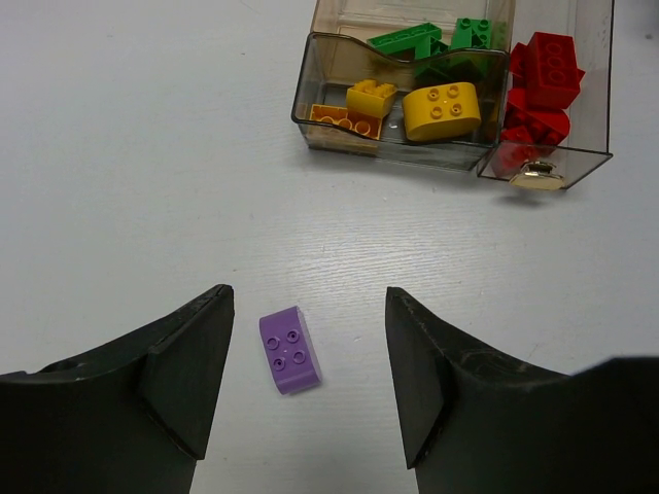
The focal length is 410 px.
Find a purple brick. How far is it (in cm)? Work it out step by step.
Position in the image: (284, 334)
Edge pixels: (278, 313), (301, 389)
Span in the image = √((301 − 278)² + (389 − 313)²) = 79 px
Actual span ≈ 5.9 cm
Depth = focal length × actual span / span in the image = 410 × 5.9 / 79 = 30.6 cm
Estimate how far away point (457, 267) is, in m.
0.344
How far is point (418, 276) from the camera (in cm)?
34.5
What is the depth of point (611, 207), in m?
0.343
